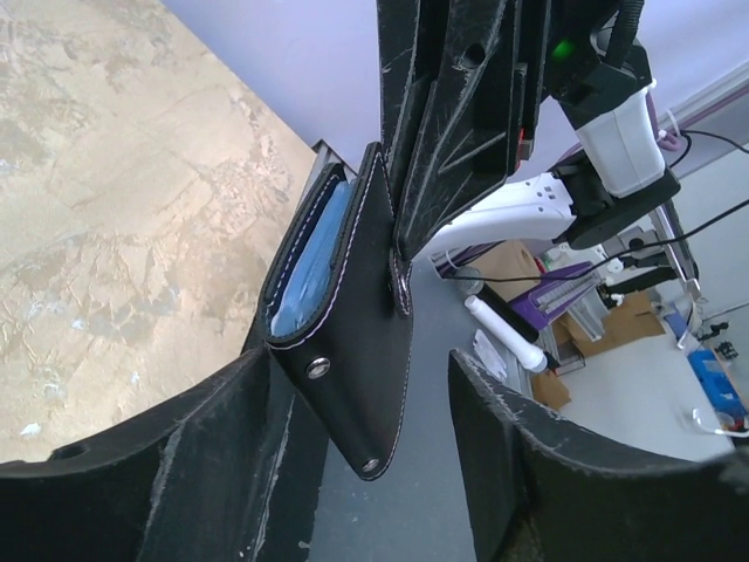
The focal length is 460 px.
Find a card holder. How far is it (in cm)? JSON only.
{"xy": [344, 350], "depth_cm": 12.3}
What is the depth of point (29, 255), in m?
0.316
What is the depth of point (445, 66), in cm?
17.1
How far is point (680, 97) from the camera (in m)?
0.653
